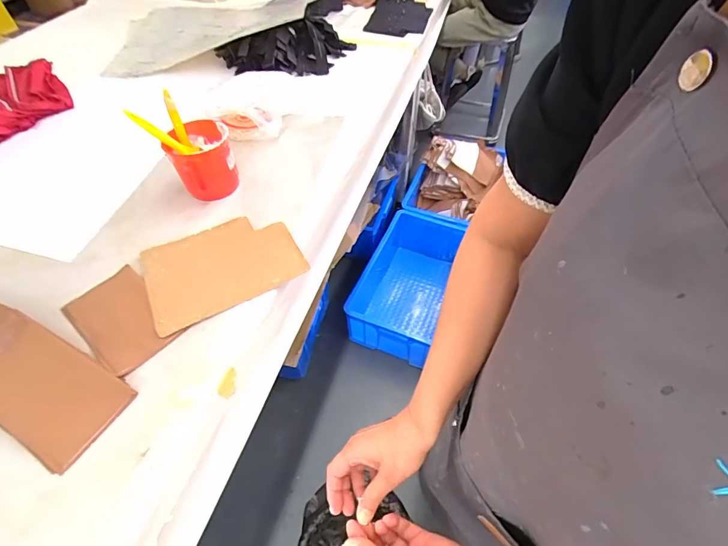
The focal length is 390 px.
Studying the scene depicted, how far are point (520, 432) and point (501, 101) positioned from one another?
233.3 cm

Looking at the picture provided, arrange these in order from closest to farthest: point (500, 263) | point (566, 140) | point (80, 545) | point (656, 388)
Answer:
point (656, 388) → point (566, 140) → point (500, 263) → point (80, 545)

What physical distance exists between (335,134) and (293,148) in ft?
0.410

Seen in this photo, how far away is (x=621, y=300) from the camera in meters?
0.167

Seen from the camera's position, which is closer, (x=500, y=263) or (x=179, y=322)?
(x=500, y=263)

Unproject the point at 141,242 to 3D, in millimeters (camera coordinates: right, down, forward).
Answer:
(-402, -56, 707)

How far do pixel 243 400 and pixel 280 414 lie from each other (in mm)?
701

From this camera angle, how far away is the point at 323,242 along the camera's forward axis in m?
0.759

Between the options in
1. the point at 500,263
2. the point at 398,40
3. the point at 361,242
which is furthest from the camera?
the point at 361,242

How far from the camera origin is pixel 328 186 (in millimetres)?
803

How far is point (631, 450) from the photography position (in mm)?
158

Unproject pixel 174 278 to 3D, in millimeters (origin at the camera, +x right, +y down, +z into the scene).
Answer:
(-312, 9, 644)

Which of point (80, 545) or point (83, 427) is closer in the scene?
point (80, 545)

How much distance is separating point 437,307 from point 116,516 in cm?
120.8

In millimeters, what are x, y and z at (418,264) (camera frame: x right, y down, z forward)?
(234, -35, 1677)

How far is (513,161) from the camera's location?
286 mm

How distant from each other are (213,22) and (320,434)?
4.852ft

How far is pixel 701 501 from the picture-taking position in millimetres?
136

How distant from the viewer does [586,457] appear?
183mm

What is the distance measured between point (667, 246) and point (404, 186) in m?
1.713

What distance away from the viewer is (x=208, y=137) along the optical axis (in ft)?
2.568

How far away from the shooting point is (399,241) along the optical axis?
5.499 feet

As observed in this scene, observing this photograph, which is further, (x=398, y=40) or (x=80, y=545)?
(x=398, y=40)
